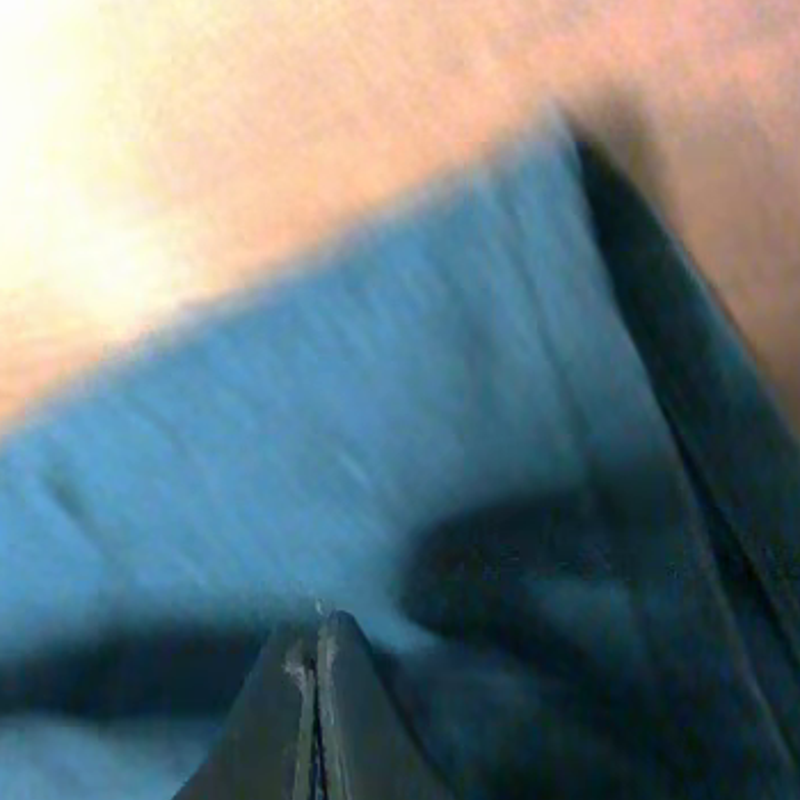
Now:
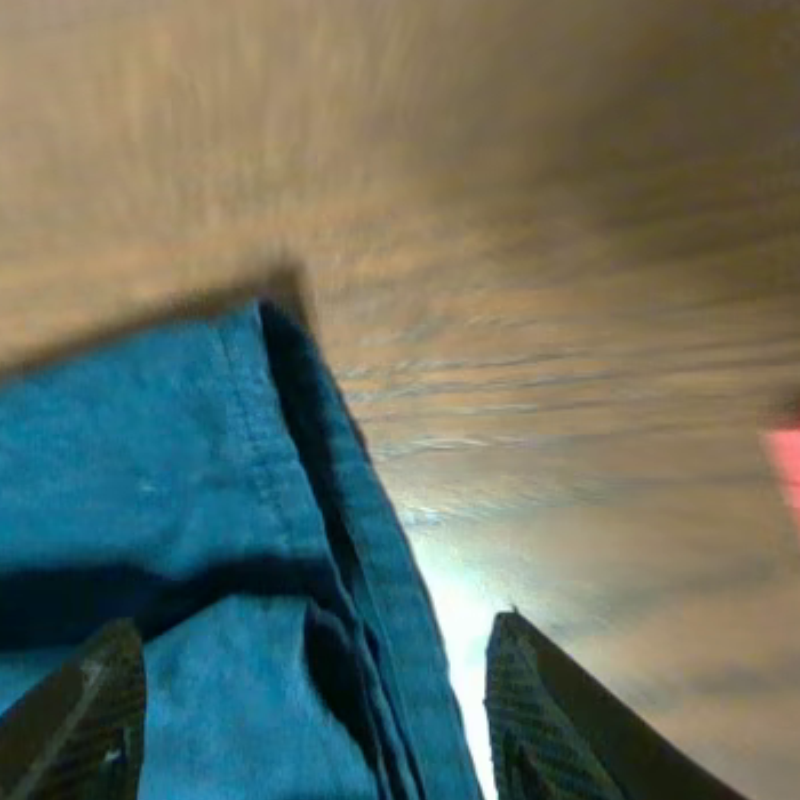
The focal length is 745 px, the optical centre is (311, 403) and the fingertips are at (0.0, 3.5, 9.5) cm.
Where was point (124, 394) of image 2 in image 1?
[337, 318]
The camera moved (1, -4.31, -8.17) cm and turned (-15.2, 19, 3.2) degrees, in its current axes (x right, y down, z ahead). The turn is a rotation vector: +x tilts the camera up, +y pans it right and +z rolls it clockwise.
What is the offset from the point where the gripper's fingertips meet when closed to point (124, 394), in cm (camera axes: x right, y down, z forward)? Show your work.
Match in image 1: (337, 318)
Lens distortion: small
Without the rotation = (337, 318) rotated by (15.2, -19, -3.2) degrees = (63, 101)
Shift in y = 101 - 394 = -293 px
Pixels from centre = 101 - 403 = -302 px
Depth = (focal length * move down - pixels from centre * move ahead) / shift = (745 * (-4.31) - (-302) * (-8.17)) / (-293) = (-3210.95 - 2467.34) / (-293) = -5678.29 / (-293) = 19.4 cm
Right of the camera = (x - centre x) * depth / focal length = (124 - 311) * 19.4 / 745 = -4.9 cm
Down from the camera = (y - centre y) * depth / focal length = (394 - 403) * 19.4 / 745 = -0.2 cm
From the fingertips = (right, down, depth) - fingertips = (-4.9, -0.2, 19.4) - (0.0, 3.5, 9.5) = (-4.9, -3.7, 9.9) cm
Between the fingers? no
